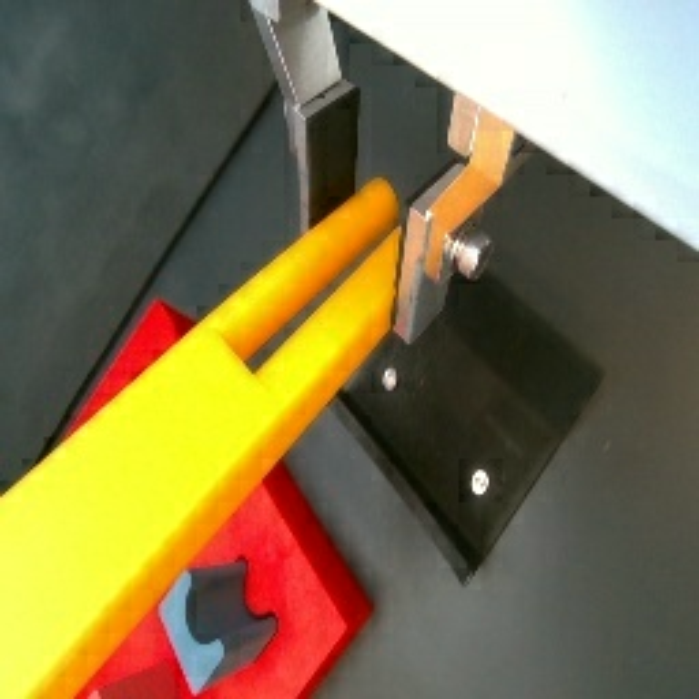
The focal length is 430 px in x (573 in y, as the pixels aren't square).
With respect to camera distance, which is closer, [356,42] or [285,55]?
[285,55]

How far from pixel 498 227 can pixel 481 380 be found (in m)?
0.083

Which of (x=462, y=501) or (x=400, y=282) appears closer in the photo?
(x=400, y=282)

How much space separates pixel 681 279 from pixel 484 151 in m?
0.214

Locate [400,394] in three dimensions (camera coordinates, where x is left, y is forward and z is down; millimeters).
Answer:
(-39, 289, 21)

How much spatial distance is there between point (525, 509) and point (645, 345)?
0.329 ft

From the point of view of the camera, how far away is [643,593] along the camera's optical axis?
0.226 meters

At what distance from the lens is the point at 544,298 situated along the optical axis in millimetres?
274

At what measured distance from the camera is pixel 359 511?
290 millimetres

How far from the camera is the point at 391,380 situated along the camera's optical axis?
287 mm

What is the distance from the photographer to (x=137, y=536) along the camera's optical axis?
0.094 metres

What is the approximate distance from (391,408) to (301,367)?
0.174 metres

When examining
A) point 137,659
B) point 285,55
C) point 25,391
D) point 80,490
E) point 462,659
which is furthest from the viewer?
point 25,391

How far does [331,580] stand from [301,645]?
31mm

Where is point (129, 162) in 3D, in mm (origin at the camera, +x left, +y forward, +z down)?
(186, 372, -125)

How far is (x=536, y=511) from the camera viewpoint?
0.251 meters

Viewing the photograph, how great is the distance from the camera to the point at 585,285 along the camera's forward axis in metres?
0.266

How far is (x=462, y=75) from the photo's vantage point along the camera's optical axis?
0.077 metres

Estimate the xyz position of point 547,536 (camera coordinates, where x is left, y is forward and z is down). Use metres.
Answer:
(-0.120, 0.247, 0.080)

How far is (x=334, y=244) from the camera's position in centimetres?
14.8

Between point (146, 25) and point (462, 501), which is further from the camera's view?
point (146, 25)

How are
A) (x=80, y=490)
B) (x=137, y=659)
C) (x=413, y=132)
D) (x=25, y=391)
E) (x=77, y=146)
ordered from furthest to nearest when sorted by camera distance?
1. (x=25, y=391)
2. (x=77, y=146)
3. (x=413, y=132)
4. (x=137, y=659)
5. (x=80, y=490)

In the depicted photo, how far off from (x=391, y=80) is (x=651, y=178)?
326 millimetres
